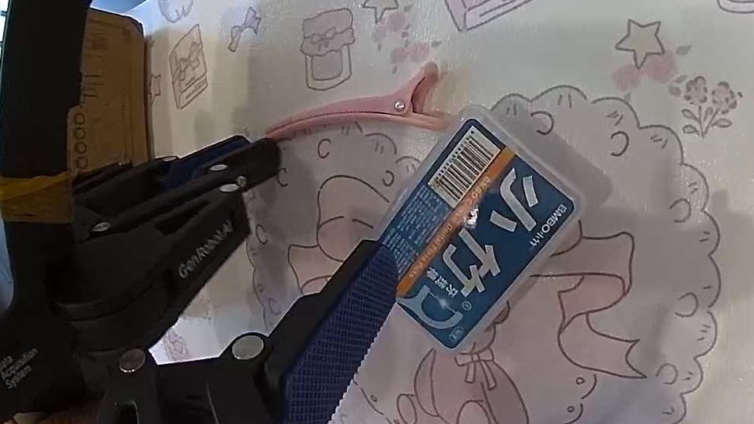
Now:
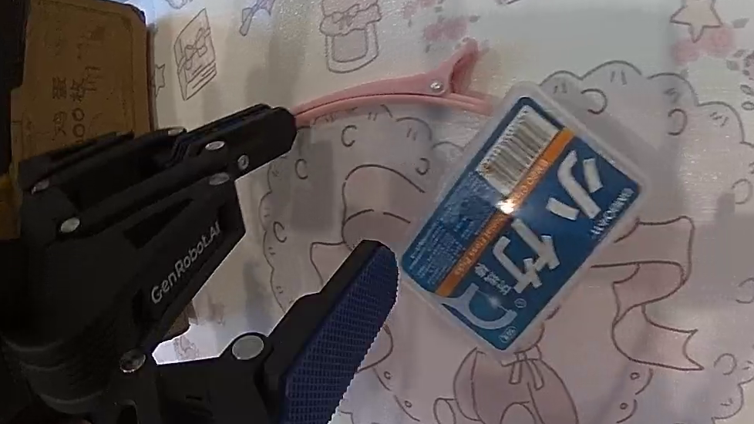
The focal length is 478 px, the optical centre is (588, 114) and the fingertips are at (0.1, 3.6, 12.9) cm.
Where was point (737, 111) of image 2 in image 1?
[677, 134]
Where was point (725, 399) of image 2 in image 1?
[668, 408]
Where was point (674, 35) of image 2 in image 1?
[618, 61]
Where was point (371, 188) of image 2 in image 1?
[343, 197]
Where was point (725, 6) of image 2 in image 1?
[668, 34]
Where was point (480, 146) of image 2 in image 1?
[433, 162]
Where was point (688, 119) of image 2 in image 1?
[630, 141]
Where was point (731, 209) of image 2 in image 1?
[670, 227]
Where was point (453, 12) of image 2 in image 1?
[418, 37]
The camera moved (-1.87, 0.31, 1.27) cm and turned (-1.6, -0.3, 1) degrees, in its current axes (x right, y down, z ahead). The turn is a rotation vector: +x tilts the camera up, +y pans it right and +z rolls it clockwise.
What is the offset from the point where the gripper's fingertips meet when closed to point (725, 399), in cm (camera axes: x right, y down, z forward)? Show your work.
In image 1: (668, 408)
Lens distortion: too large to triangulate
Depth by eye ≈ 16.4 cm
Right of the camera ≈ 5.6 cm
Down from the camera ≈ 11.7 cm
Offset = (right, down, depth) − fingertips = (5.6, 11.7, 16.4) − (0.1, 3.6, 12.9) = (5.5, 8.1, 3.5) cm
Between the fingers? no
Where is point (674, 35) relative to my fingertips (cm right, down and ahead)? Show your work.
In image 1: (618, 61)
Lens distortion: small
Without the rotation = (618, 61) rotated by (1.6, 0.3, -1) degrees = (620, 47)
Shift in x = 620 − 674 = -54 px
Pixels from centre = 620 − 588 = 32 px
Depth = (focal length × move right − pixels from centre × move ahead) / shift = (478 × (-1.87) − 32 × 1.27) / (-54) = (-893.86 − 40.64) / (-54) = -934.5 / (-54) = 17.3 cm
Right of the camera = (x − centre x) × depth / focal length = (674 − 588) × 17.3 / 478 = 3.1 cm
Down from the camera = (y − centre y) × depth / focal length = (35 − 114) × 17.3 / 478 = -2.9 cm
Offset = (right, down, depth) − fingertips = (3.1, -2.9, 17.3) − (0.1, 3.6, 12.9) = (3.0, -6.5, 4.4) cm
Between the fingers? no
